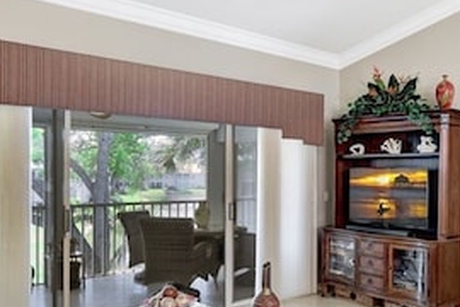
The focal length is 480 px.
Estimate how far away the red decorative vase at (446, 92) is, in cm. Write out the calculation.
Edges: (445, 74), (445, 110)
Physical size: about 34.6 cm
Size in pixels = 110 - 74 = 36 px
Distance from the camera = focal length * physical size / size in pixels = 480 * 34.6 / 36 = 461.3 cm
